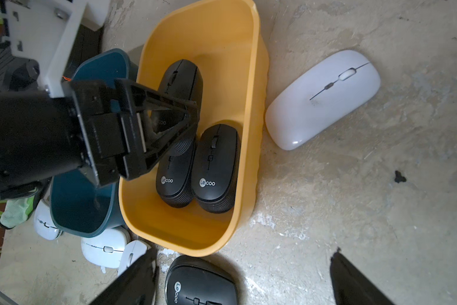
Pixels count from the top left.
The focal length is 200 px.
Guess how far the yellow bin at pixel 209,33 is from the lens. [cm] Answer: roughly 26.0 cm
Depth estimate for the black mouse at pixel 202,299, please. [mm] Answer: roughly 213 mm
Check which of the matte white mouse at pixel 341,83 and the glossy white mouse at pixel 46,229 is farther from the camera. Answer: the glossy white mouse
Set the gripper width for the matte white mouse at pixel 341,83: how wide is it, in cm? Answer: roughly 5.5 cm
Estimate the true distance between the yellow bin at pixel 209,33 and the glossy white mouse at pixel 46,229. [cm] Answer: roughly 46.5 cm
